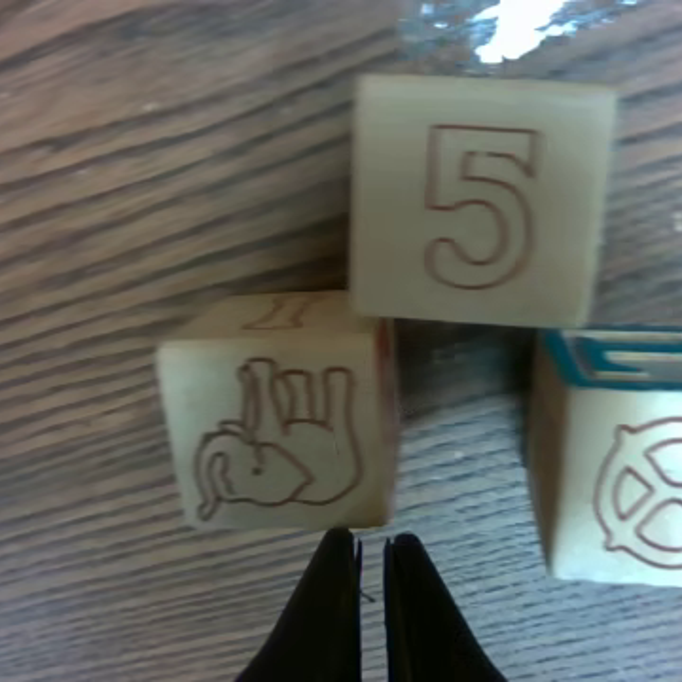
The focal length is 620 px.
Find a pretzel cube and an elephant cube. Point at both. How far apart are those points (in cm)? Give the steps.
Pretzel cube: pixel (662, 410), depth ≈ 7.9 cm
Elephant cube: pixel (277, 387), depth ≈ 8.3 cm
Offset across the image ≈ 5.1 cm
Depth offset = 8.3 − 7.9 = 0.4 cm
Distance = √(offset across the image² + depth offset²) = √(5.1² + 0.4²) = 5.1 cm
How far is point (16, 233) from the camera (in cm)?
11.2
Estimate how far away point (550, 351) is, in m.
0.095
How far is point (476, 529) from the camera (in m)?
0.122
